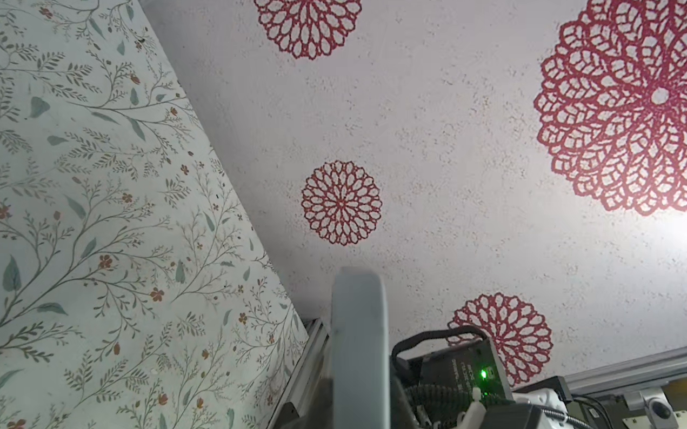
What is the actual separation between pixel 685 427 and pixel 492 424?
2.554ft

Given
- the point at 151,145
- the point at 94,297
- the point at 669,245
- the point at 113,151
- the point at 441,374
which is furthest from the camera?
the point at 669,245

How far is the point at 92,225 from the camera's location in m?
0.442

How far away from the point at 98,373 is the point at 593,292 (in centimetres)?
78.3

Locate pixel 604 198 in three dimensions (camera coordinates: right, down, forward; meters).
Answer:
(0.466, -0.029, 0.629)

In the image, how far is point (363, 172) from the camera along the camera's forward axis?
0.723m

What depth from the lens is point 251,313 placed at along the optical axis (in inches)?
25.16

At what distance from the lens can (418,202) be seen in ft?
2.340

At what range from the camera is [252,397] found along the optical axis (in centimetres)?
57.8

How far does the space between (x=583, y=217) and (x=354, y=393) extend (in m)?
0.722

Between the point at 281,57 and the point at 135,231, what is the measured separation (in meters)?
0.394

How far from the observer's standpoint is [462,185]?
682 mm

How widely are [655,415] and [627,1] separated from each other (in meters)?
0.685

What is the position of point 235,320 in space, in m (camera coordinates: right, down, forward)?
(-0.171, 0.156, 0.601)

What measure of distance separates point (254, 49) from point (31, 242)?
18.77 inches

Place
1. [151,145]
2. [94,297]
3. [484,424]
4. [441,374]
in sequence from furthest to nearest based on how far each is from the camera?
[151,145]
[94,297]
[441,374]
[484,424]

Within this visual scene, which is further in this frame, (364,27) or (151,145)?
(364,27)

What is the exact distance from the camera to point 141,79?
59.2 cm

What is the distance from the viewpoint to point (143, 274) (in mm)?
482

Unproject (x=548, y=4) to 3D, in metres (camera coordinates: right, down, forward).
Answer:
(0.334, -0.321, 0.559)

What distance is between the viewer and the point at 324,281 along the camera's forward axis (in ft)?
2.686

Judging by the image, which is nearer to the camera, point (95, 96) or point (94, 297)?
point (94, 297)

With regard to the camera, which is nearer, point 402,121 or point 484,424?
point 484,424
